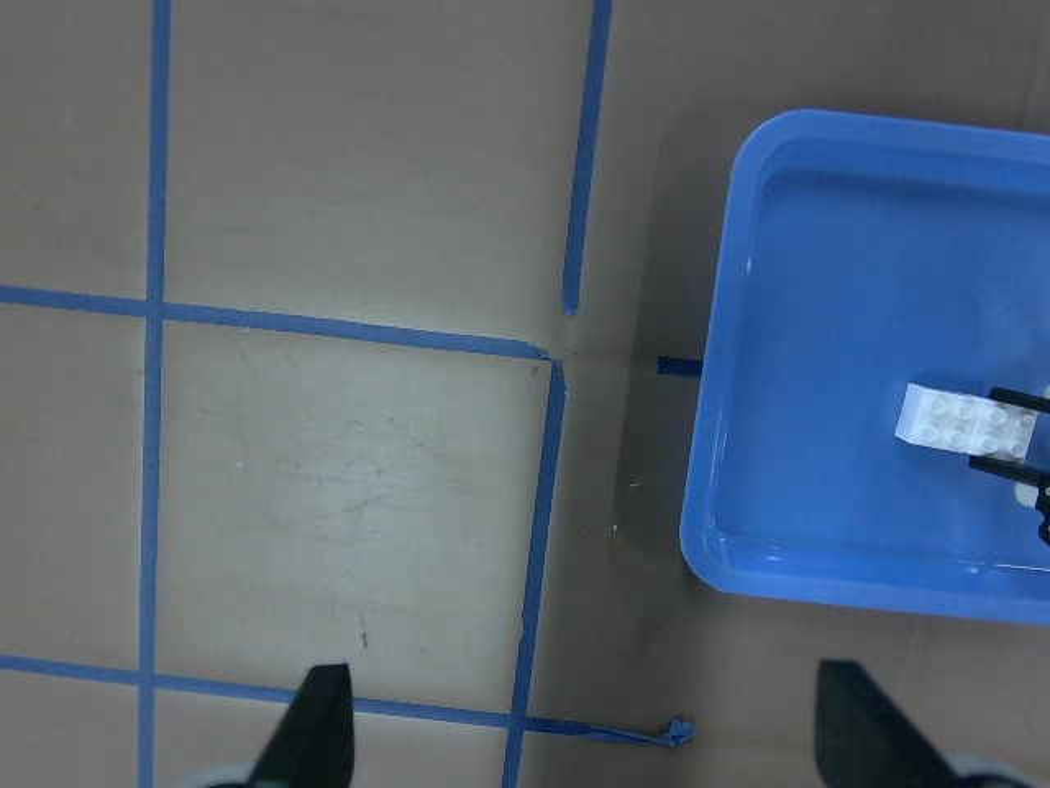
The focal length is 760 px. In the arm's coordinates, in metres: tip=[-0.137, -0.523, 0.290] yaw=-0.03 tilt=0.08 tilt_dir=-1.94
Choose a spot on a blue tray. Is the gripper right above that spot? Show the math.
Blue tray: at (883, 263)
Where the gripper would land: (563, 404)
Gap right in the image ~ 0.182 m
Gap up in the image ~ 0.082 m
Image right, in the arm's axes = (cos(yaw), sin(yaw)) = (cos(-0.03), sin(-0.03)) = (1.000, -0.030)
Image up, in the arm's axes = (-sin(yaw), cos(yaw)) = (0.030, 1.000)
Move = gap right * image right + gap up * image up = 0.182 * (1.000, -0.030) + 0.082 * (0.030, 1.000) = (0.184, 0.077) m
Goal = tip + move = (-0.137, -0.523) + (0.184, 0.077) = (0.047, -0.446) m
Distance to move = sqrt(0.184**2 + 0.077**2) = 0.199 m
Lined up (within 0.02 m)? 0.199 >= 0.02, so no
